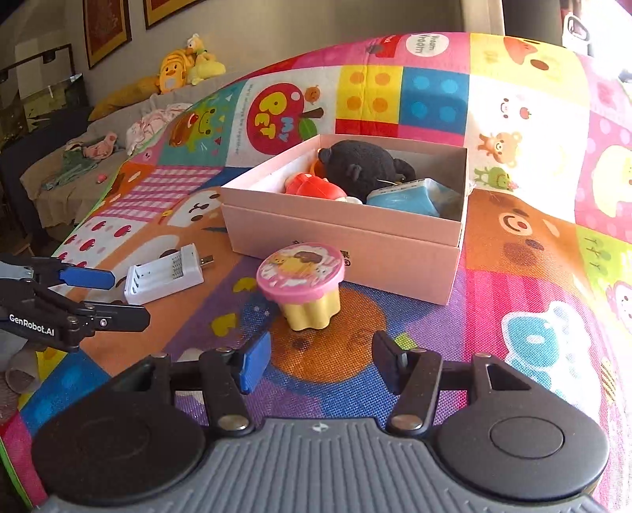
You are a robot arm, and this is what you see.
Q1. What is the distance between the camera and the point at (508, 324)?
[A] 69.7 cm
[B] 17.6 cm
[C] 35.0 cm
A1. [B] 17.6 cm

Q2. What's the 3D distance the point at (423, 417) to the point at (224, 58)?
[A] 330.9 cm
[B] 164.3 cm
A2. [B] 164.3 cm

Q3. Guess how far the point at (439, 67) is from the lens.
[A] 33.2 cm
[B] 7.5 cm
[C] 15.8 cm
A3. [A] 33.2 cm

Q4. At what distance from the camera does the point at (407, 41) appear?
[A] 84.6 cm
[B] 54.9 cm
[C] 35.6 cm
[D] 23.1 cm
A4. [C] 35.6 cm

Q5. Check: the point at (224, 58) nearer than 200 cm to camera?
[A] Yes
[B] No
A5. [A] Yes

